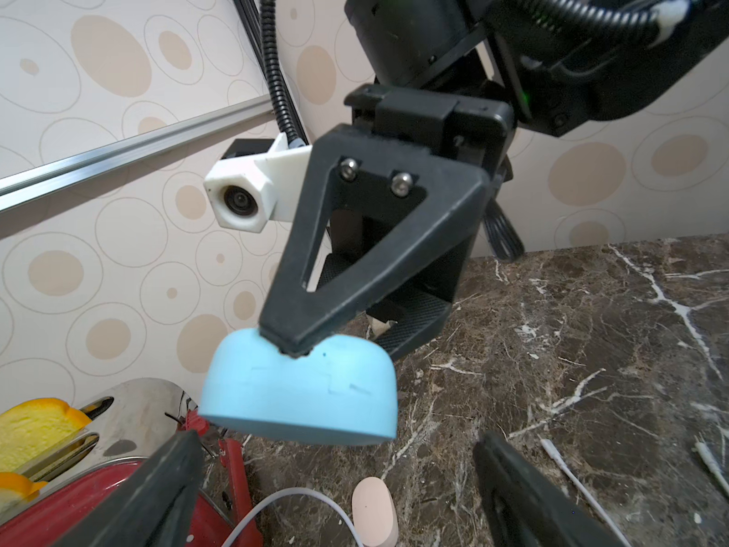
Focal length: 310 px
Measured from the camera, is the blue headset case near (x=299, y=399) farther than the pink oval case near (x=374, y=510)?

No

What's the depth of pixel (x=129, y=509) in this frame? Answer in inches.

Roughly 2.4 inches

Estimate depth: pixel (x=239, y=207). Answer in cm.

Roughly 16.8 centimeters

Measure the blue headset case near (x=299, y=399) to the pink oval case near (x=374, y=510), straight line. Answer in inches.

Roughly 11.4 inches

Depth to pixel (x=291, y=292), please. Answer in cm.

Roughly 8.9 centimeters

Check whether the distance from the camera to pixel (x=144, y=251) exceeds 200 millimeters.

Yes

